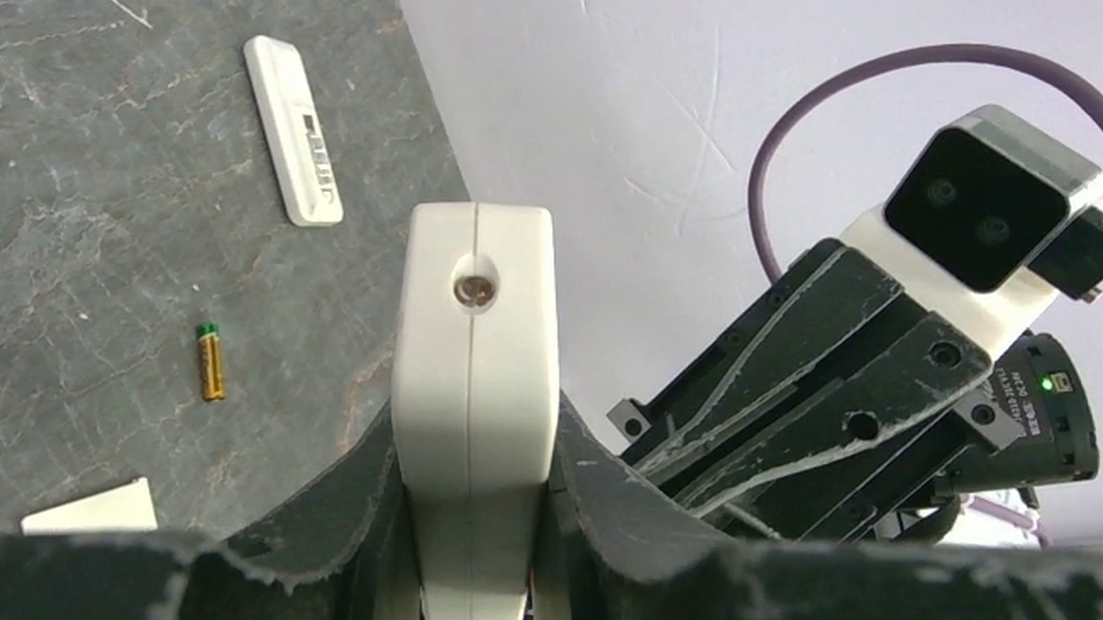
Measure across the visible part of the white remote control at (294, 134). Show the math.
Real size ≈ 13.3 cm
Endpoints: (268, 38), (319, 226)
Apparent size = sqrt((319 - 268)^2 + (226 - 38)^2) = 195 px
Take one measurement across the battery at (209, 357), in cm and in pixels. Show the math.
Real size ≈ 4.1 cm
Endpoints: (206, 323), (214, 398)
Apparent size = sqrt((214 - 206)^2 + (398 - 323)^2) = 75 px
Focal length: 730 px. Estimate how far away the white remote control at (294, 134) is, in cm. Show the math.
Depth = focal length * real size / apparent size = 730 * 13.3 / 195 = 49.8 cm
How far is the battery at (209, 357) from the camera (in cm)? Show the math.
Depth = focal length * real size / apparent size = 730 * 4.1 / 75 = 39.9 cm
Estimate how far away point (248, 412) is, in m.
0.423
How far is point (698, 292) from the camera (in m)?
0.745
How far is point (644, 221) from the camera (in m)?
0.741
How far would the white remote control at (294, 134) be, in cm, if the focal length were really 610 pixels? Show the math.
Depth = focal length * real size / apparent size = 610 * 13.3 / 195 = 41.6 cm
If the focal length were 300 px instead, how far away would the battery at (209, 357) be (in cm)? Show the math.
Depth = focal length * real size / apparent size = 300 * 4.1 / 75 = 16.4 cm
